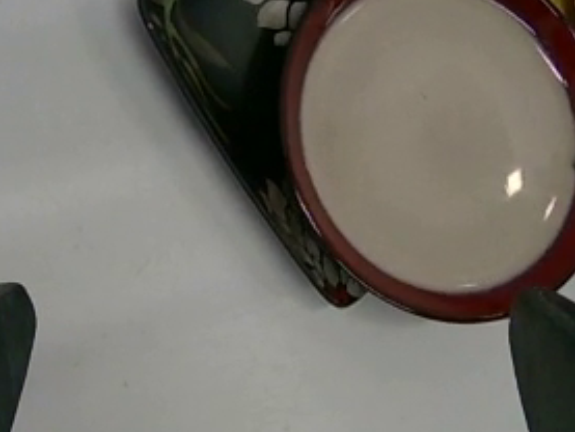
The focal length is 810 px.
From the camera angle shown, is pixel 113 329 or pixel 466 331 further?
pixel 466 331

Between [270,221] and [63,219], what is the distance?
0.323ft

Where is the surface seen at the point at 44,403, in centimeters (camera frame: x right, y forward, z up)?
(-10.4, 35.0, -8.1)

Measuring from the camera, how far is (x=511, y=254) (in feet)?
1.432

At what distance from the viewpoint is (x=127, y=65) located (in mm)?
373

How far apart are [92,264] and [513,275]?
8.66 inches

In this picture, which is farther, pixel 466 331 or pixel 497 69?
pixel 466 331

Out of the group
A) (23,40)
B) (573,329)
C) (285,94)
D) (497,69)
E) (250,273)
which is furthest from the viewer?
(497,69)

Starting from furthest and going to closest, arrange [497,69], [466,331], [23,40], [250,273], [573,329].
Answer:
[466,331] > [497,69] > [250,273] > [23,40] > [573,329]

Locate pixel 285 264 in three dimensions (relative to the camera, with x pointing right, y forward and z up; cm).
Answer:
(-0.1, 41.8, -2.5)

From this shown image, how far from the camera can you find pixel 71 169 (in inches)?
14.09

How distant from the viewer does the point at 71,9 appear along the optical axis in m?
0.359

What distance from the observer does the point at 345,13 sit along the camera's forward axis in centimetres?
40.5

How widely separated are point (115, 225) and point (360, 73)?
0.144 metres

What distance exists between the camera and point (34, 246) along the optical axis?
1.144 ft

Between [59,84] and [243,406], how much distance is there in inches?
6.98

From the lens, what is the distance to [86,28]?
363 mm

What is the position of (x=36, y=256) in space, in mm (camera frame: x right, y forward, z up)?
(-107, 349, -17)

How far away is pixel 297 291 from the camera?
1.385 ft

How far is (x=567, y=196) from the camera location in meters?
0.451

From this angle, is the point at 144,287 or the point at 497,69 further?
the point at 497,69

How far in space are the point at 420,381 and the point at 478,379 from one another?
0.157 feet

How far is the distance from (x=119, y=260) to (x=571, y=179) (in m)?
0.253
